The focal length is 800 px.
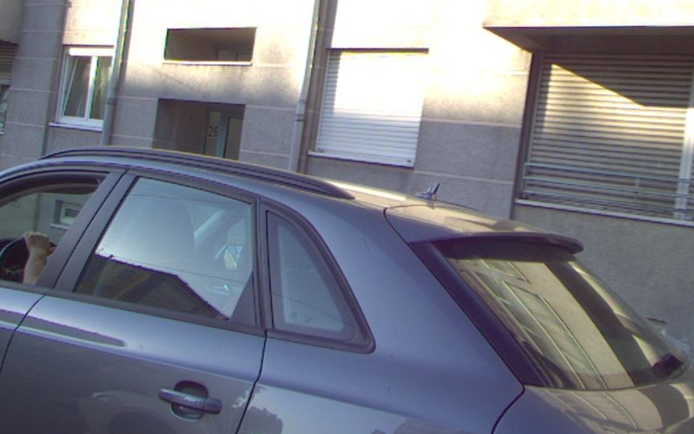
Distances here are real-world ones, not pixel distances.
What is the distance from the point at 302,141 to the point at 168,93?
9.15 feet

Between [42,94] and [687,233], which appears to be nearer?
[687,233]

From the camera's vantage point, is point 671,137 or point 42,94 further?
point 42,94

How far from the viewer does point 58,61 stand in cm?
1377

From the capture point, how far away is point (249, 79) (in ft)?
35.5

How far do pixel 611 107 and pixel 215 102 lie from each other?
18.4ft

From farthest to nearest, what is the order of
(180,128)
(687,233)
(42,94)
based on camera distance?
(42,94), (180,128), (687,233)

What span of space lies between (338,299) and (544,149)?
18.2 ft

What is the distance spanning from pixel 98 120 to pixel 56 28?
1600 mm

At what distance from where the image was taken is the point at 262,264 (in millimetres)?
2617

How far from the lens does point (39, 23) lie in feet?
46.3

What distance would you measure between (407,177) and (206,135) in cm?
462

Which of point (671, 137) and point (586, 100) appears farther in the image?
point (586, 100)

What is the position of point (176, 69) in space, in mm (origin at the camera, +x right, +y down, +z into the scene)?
(-2444, -2058, 11758)

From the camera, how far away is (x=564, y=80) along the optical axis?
26.6 feet

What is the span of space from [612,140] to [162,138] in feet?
22.8

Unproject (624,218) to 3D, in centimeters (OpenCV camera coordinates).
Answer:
(270, 1, 756)

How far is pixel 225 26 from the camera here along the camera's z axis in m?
11.2

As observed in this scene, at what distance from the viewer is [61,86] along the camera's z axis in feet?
45.4

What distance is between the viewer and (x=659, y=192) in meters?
7.41

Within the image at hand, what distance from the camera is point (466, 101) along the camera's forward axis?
867 centimetres

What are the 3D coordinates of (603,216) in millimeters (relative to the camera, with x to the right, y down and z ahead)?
(2533, -11, 7688)

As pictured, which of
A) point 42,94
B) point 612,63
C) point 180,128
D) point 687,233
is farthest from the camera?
point 42,94
